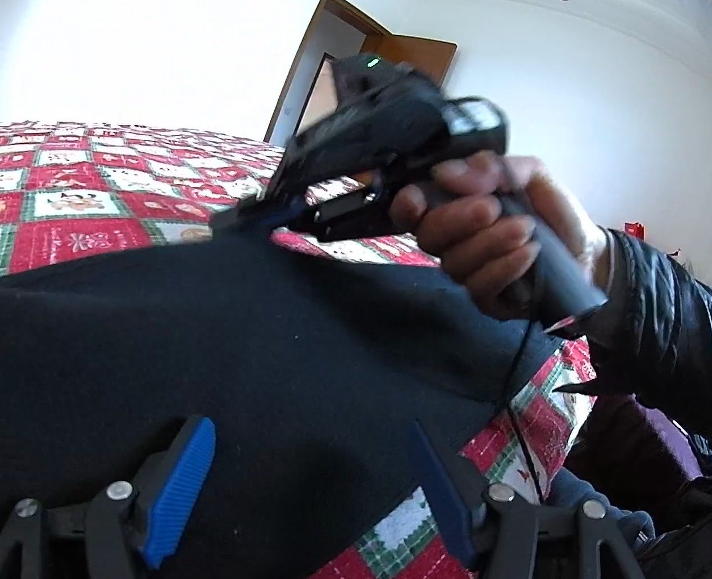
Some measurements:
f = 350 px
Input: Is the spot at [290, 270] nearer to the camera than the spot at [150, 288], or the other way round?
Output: the spot at [150, 288]
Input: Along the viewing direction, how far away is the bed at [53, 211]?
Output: 191 millimeters
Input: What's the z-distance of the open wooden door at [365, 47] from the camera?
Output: 2835 millimeters
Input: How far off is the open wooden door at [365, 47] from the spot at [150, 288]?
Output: 3620 millimeters
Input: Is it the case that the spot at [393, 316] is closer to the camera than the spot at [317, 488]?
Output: no
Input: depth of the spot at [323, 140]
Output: 168 millimeters
